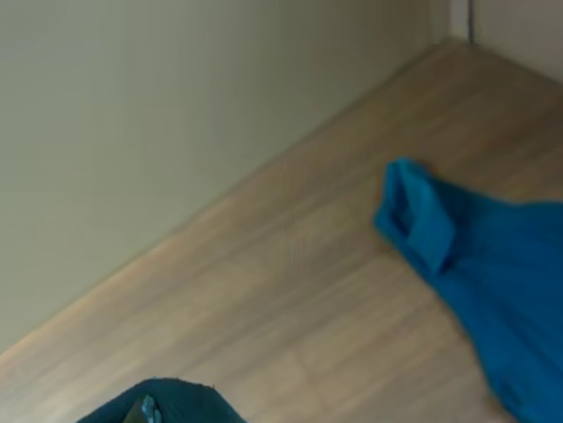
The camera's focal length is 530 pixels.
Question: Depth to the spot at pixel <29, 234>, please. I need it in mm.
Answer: 684 mm

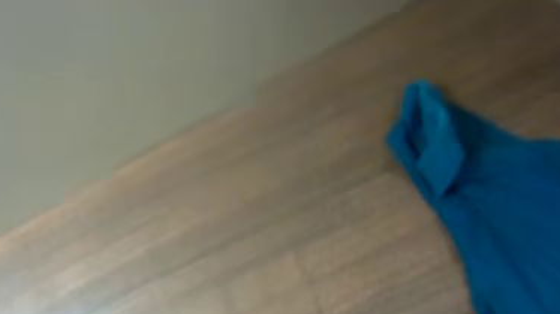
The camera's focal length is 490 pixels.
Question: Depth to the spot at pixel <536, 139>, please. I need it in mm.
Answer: 646 mm

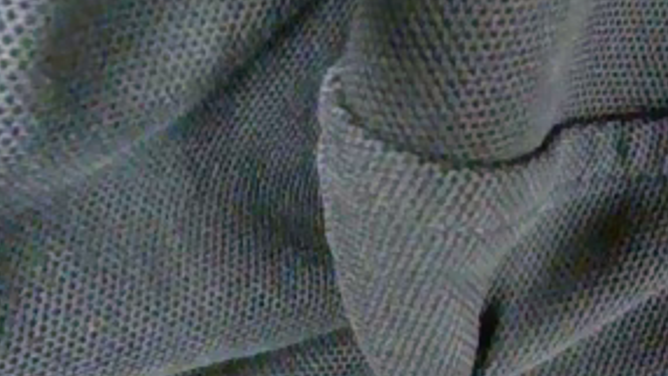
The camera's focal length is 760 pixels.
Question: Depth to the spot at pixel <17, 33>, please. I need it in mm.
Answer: 86 mm

